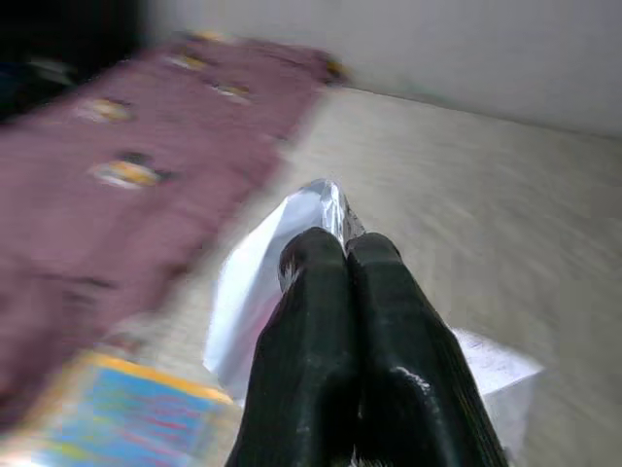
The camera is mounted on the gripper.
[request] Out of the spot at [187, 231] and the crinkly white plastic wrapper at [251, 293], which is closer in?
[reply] Looks like the crinkly white plastic wrapper at [251, 293].
